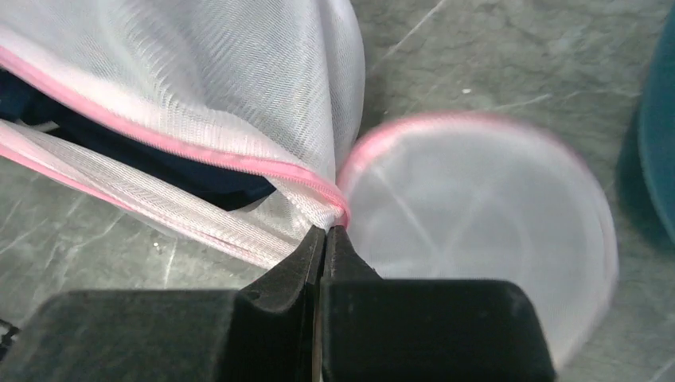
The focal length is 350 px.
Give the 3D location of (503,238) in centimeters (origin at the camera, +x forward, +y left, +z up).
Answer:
(18.6, -8.6, -2.6)

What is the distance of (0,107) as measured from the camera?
0.163 m

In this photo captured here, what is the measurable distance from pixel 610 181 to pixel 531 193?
49mm

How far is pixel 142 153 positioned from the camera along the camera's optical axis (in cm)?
18.0

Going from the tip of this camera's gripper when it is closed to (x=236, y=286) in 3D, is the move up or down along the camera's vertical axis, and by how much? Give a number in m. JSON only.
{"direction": "down", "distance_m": 0.041}

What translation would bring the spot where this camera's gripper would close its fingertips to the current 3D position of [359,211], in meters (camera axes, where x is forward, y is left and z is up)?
(0.040, -0.014, 0.007)

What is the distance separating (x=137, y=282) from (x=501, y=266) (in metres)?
0.221

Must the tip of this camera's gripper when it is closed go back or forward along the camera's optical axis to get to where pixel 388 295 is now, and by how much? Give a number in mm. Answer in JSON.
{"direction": "back", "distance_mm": 116}

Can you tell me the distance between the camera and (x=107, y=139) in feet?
0.579

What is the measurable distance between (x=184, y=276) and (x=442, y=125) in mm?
180

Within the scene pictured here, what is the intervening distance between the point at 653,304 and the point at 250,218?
0.217 metres

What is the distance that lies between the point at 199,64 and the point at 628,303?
0.814 feet

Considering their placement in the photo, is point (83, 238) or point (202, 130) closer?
point (202, 130)

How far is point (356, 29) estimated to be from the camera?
0.583 feet

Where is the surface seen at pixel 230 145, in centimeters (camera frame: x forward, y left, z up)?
(12.9, 4.2, 1.7)

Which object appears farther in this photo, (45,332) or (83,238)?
(83,238)

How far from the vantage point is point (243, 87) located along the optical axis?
5.96 inches

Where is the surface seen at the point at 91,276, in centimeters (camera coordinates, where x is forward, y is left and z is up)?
(22.4, 16.5, -5.7)

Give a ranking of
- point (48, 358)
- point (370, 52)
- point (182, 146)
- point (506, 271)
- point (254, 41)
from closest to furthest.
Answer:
point (48, 358) → point (182, 146) → point (254, 41) → point (506, 271) → point (370, 52)

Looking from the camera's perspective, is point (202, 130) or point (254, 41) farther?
point (254, 41)

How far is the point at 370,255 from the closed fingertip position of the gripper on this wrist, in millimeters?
49

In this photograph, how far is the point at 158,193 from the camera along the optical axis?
151mm

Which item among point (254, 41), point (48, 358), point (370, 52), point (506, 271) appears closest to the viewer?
point (48, 358)

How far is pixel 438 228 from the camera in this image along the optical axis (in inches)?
7.46

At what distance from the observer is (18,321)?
0.750 ft

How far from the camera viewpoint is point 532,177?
0.183 metres
